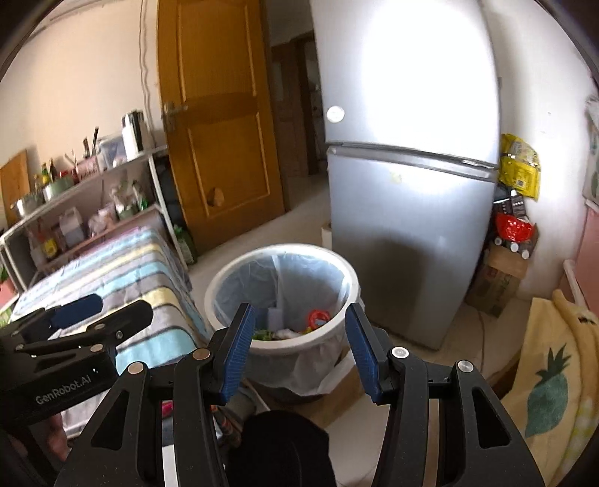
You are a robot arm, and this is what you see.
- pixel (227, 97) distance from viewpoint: 1.15 m
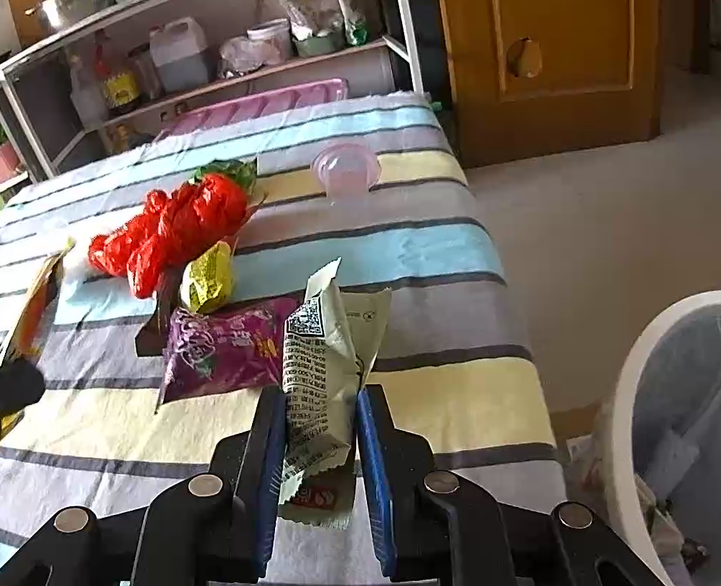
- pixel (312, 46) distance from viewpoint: 1.11 m
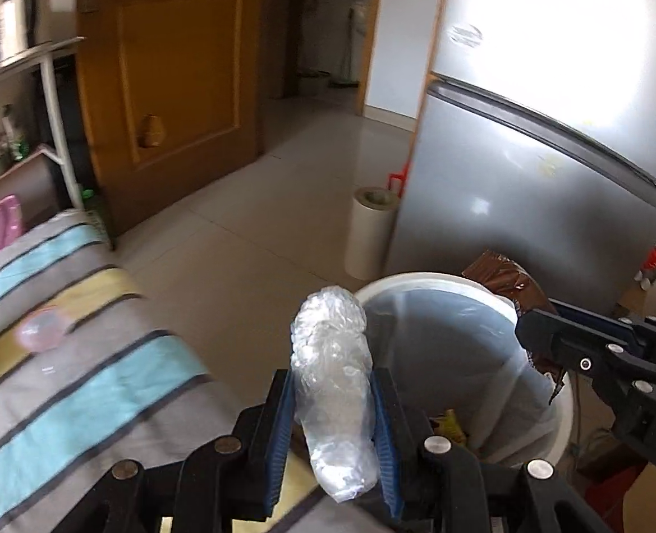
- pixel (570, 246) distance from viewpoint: 0.48 m
